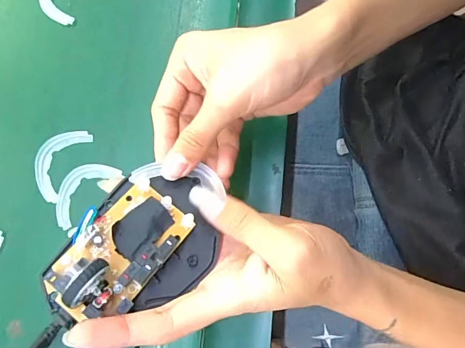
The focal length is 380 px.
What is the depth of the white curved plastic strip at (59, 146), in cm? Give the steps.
Edges: (86, 130), (44, 200)
Real size ≈ 6.9 cm
Apparent size = √((86 − 44)² + (200 − 130)²) = 82 px
Distance = focal length × real size ÷ apparent size = 380 × 6.9 ÷ 82 = 32.0 cm
